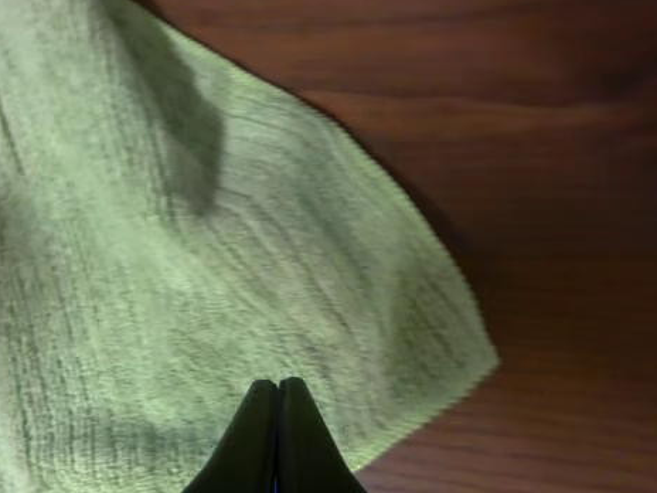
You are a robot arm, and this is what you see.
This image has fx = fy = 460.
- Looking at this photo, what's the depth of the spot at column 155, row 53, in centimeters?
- The spot at column 155, row 53 sits about 17.9 centimeters away.
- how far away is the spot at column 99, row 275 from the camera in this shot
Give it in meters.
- 0.170 meters.
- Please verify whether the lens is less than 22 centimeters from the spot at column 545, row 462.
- Yep.
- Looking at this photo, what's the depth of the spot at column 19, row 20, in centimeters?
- It's 16.4 centimeters away.
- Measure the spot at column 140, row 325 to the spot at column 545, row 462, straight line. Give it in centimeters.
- Looks like 14.3 centimeters.
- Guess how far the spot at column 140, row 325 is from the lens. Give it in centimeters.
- Around 16.4 centimeters.
